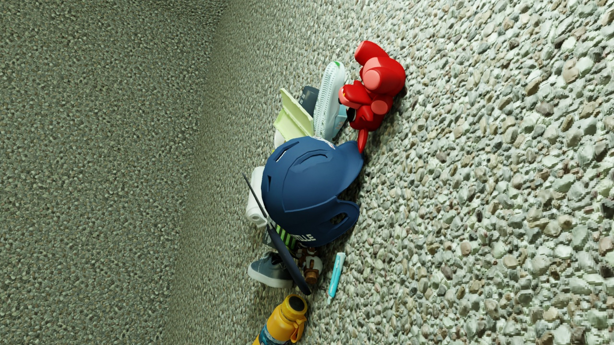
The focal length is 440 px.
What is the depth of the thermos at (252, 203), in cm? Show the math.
Edges: (257, 166), (257, 227)
Real span across the line of sight ~ 20.7 cm
Span in the image = 227 - 166 = 61 px
Depth = focal length * real span / span in the image = 440 * 20.7 / 61 = 149.3 cm
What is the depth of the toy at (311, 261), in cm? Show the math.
Edges: (298, 243), (317, 282)
Real span across the line of sight ~ 10.8 cm
Span in the image = sqrt((317 - 298)**2 + (282 - 243)**2) = 43 px
Depth = focal length * real span / span in the image = 440 * 10.8 / 43 = 110.5 cm
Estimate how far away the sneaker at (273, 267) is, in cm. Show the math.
Edges: (247, 272), (289, 272)
Real span across the line of sight ~ 12.1 cm
Span in the image = 289 - 247 = 42 px
Depth = focal length * real span / span in the image = 440 * 12.1 / 42 = 126.8 cm
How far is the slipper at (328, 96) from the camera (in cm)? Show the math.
Edges: (341, 62), (325, 139)
Real span across the line of sight ~ 20.0 cm
Span in the image = sqrt((341 - 325)**2 + (139 - 62)**2) = 79 px
Depth = focal length * real span / span in the image = 440 * 20.0 / 79 = 111.4 cm
